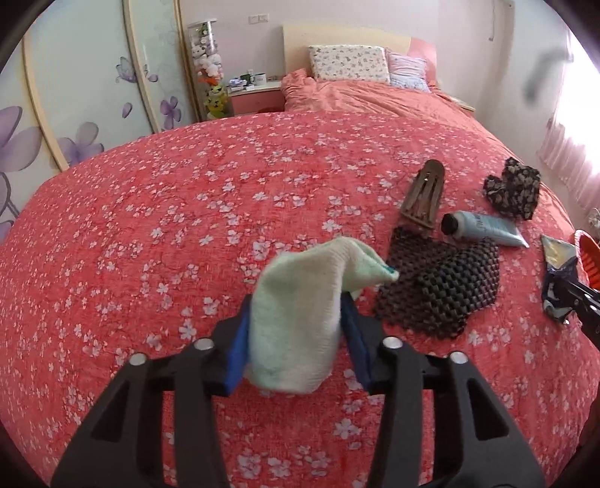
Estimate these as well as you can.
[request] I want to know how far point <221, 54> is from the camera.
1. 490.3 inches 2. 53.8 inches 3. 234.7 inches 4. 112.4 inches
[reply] 2
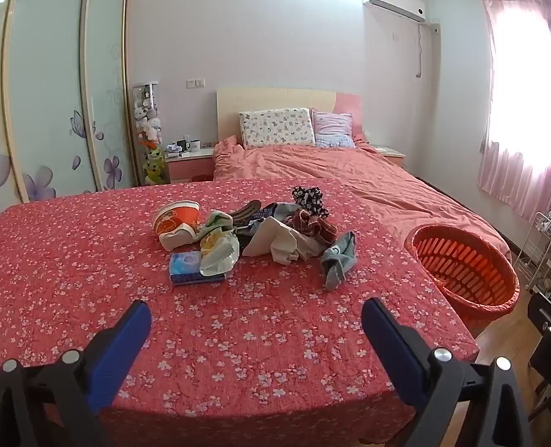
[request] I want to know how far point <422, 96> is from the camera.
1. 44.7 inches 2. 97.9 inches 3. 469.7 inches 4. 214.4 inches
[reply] 2
